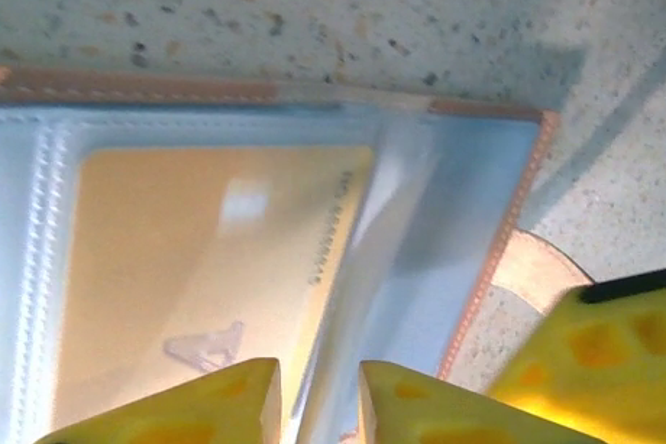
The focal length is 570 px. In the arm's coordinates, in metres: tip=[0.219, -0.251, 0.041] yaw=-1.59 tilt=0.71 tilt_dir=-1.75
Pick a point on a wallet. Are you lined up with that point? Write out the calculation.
Wallet: pixel (77, 242)
Where the gripper would land if lowered straight down: (243, 313)
Error right in the picture ≈ -0.025 m
Error up in the picture ≈ 0.029 m
Picture right, in the arm's axes = (cos(yaw), sin(yaw)) = (cos(-1.59), sin(-1.59)) = (-0.019, -1.000)
Picture up, in the arm's axes = (-sin(yaw), cos(yaw)) = (1.000, -0.019)
Move = error right × picture right + error up × picture up = -0.025 × (-0.019, -1.000) + 0.029 × (1.000, -0.019) = (0.029, 0.024) m
Goal = tip + move = (0.219, -0.251) + (0.029, 0.024) = (0.248, -0.227) m
Distance to move = √(0.029² + 0.024²) = 0.038 m
Lined up (within 0.02 m)? 0.038 ≥ 0.02, so no
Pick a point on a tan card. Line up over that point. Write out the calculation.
Tan card: pixel (206, 252)
Where the gripper would land if lowered straight down: (243, 313)
Error right in the picture ≈ -0.006 m
Error up in the picture ≈ 0.018 m
Picture right, in the arm's axes = (cos(yaw), sin(yaw)) = (cos(-1.59), sin(-1.59)) = (-0.019, -1.000)
Picture up, in the arm's axes = (-sin(yaw), cos(yaw)) = (1.000, -0.019)
Move = error right × picture right + error up × picture up = -0.006 × (-0.019, -1.000) + 0.018 × (1.000, -0.019) = (0.018, 0.006) m
Goal = tip + move = (0.219, -0.251) + (0.018, 0.006) = (0.237, -0.245) m
Distance to move = √(0.018² + 0.006²) = 0.019 m
Lined up already (within 0.02 m)? 0.019 < 0.02, so yes
